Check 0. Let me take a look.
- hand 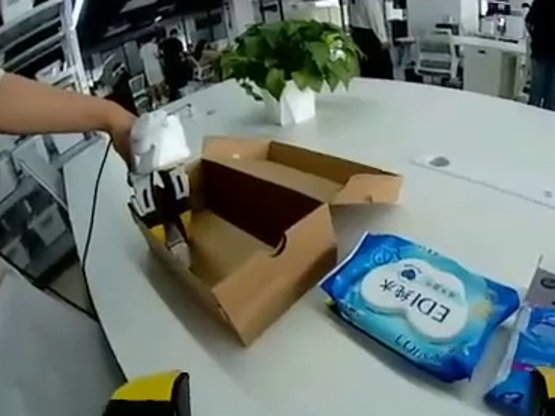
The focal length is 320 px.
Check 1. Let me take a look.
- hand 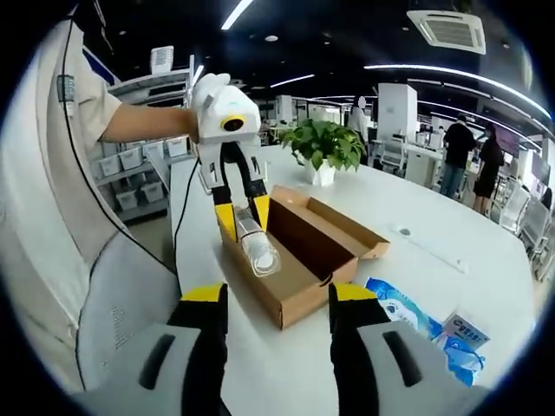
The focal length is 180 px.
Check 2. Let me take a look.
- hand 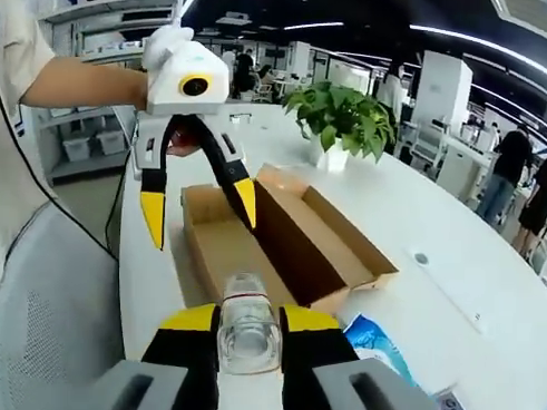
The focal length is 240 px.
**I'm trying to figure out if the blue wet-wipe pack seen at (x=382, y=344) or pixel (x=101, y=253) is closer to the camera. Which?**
the blue wet-wipe pack seen at (x=382, y=344)

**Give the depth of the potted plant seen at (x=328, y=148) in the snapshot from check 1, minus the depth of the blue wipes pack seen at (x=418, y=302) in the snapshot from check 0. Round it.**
44 cm

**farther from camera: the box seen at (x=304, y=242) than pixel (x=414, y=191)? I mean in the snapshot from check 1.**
no

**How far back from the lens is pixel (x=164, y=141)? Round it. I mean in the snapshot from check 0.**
around 37 cm

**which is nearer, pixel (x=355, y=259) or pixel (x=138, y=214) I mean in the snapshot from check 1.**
pixel (x=355, y=259)

